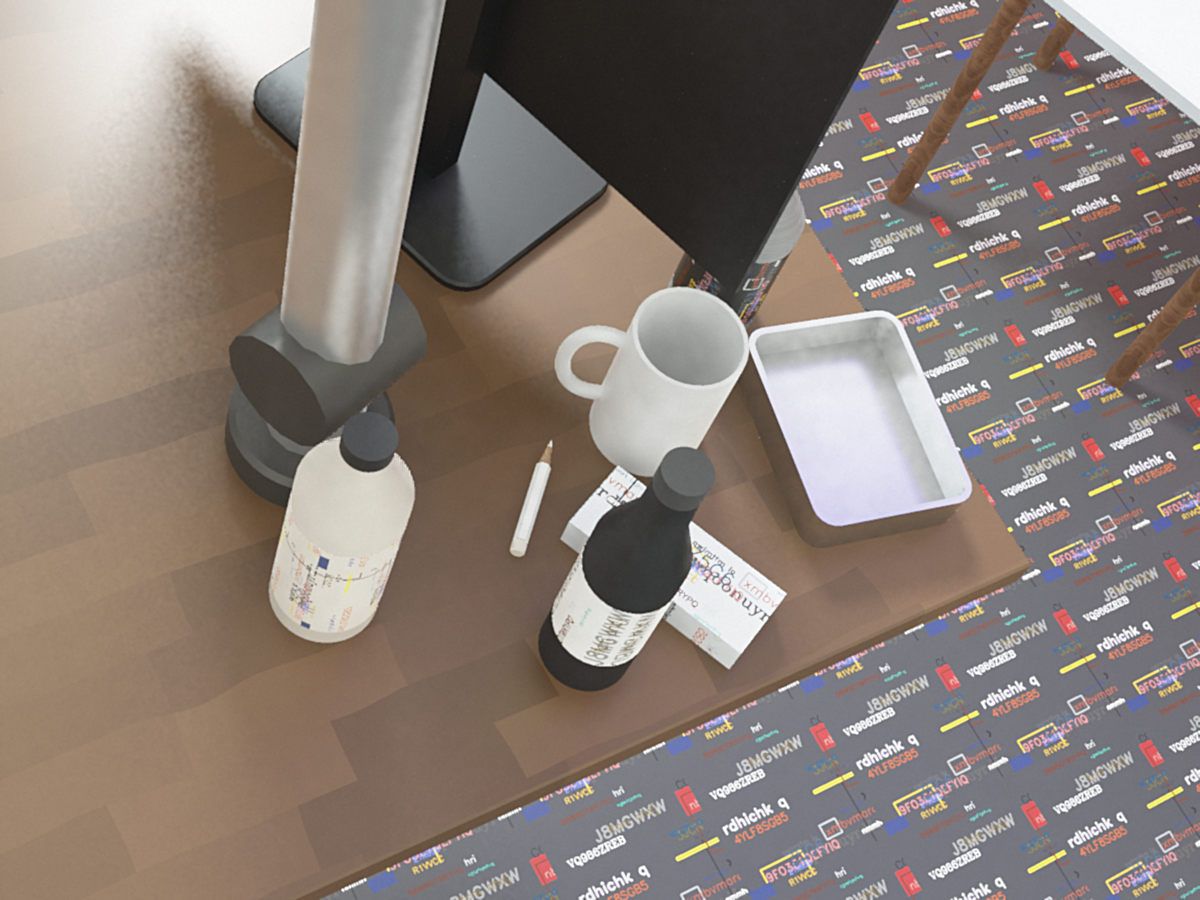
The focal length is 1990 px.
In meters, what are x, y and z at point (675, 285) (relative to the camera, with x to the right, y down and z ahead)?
(0.052, -0.114, 1.372)

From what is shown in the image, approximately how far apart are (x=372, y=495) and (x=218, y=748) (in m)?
0.195

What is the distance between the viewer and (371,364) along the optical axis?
3.767 feet

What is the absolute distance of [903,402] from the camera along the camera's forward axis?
1.394m

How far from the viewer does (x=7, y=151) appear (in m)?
1.318

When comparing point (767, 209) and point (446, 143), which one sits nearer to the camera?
point (767, 209)

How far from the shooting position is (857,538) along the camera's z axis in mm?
1326

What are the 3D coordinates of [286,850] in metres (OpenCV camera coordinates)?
(-0.179, 0.229, 1.133)

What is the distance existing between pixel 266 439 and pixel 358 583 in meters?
0.136

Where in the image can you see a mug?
[649, 399]

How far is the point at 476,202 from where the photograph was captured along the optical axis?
138.0 cm

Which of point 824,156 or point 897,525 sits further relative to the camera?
point 824,156

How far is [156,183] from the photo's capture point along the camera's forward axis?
133.4 centimetres

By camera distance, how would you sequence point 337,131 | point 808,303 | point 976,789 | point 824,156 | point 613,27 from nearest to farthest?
point 337,131 → point 613,27 → point 808,303 → point 976,789 → point 824,156

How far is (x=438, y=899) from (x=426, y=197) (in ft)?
3.097

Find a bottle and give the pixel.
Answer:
(342, 531)

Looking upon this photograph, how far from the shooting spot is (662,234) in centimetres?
141.9

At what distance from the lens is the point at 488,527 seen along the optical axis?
4.160 feet

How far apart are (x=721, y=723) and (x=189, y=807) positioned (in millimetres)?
1175
